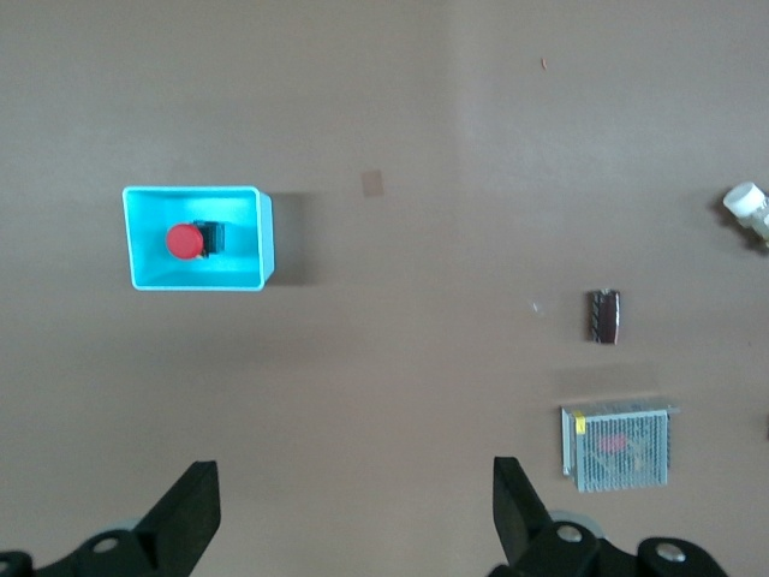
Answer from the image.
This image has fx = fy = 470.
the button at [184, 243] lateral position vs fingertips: left: 201 millimeters
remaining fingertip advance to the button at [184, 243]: 324 millimeters
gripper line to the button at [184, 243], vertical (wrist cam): up: 86 millimeters
